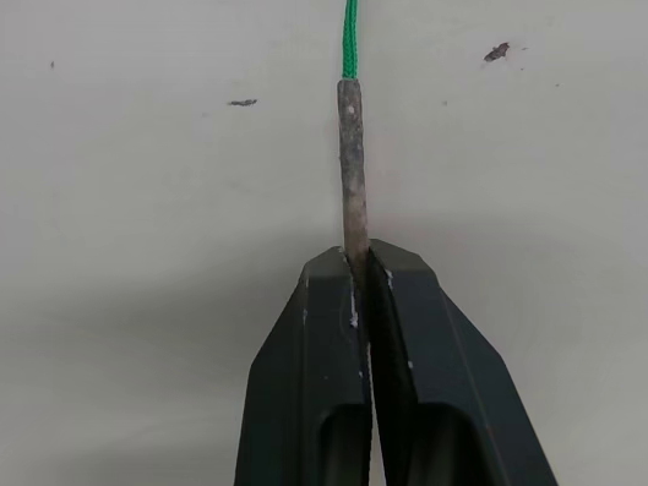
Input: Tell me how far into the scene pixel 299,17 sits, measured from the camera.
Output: 0.102 m.
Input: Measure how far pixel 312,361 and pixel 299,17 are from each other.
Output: 0.075 m.
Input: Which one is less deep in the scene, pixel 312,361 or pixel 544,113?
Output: Pixel 312,361.
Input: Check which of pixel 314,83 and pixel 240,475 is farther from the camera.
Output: Pixel 314,83.
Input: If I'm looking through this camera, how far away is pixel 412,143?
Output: 0.103 m.
